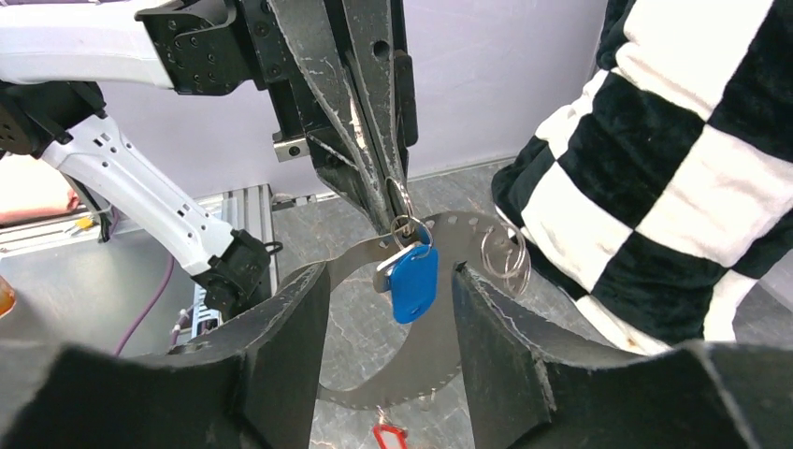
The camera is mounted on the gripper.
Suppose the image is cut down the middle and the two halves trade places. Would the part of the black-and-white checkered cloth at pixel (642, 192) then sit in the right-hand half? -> no
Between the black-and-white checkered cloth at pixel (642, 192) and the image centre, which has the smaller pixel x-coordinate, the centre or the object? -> the centre
